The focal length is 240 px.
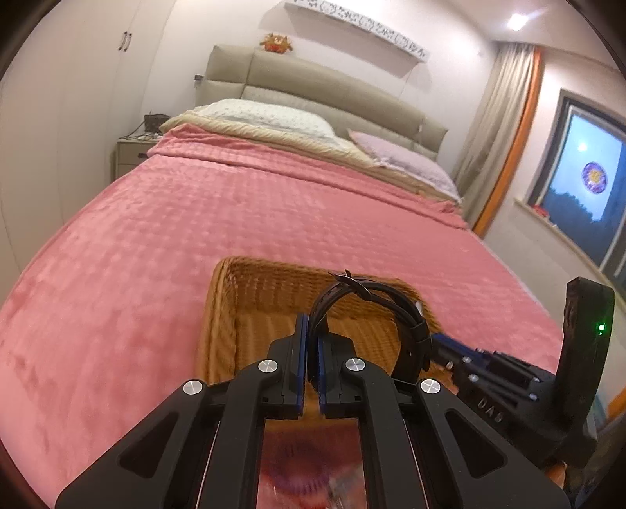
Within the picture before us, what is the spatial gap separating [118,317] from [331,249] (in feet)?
1.299

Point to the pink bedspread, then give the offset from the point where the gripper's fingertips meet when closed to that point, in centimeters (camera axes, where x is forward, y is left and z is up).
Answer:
(137, 250), offset (17.1, 27.0, 4.9)

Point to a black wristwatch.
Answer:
(395, 309)

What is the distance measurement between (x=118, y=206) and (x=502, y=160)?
2.374 metres

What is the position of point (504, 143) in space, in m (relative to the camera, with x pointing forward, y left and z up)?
(1.389, -1.641, 0.994)

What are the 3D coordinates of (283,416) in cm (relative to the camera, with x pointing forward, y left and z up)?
(6.7, 1.0, -5.2)

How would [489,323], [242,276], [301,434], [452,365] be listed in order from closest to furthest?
[452,365], [301,434], [242,276], [489,323]

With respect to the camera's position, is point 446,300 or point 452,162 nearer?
point 446,300

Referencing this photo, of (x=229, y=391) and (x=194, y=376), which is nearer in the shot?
(x=229, y=391)

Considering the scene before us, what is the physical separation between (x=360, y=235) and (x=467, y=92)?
7.290ft

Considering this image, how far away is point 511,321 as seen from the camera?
0.501 metres

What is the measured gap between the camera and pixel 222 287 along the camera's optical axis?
23.4 centimetres

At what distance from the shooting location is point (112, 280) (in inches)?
9.45

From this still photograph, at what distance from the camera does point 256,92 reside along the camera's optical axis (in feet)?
4.006

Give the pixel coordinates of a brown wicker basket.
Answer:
(227, 313)

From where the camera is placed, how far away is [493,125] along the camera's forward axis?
56.79 inches

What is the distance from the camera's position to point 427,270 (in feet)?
1.849

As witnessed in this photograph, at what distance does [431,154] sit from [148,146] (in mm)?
2074

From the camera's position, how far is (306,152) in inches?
39.02

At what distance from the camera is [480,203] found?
1.685m
